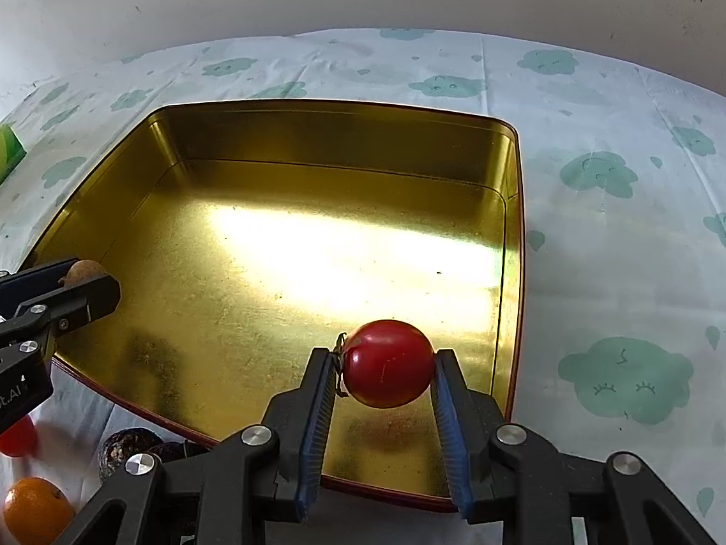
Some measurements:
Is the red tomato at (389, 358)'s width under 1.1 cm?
nope
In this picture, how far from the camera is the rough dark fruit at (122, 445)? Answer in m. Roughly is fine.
0.12
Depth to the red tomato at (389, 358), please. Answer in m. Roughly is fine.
0.11
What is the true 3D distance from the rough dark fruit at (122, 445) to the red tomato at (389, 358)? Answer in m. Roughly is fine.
0.11
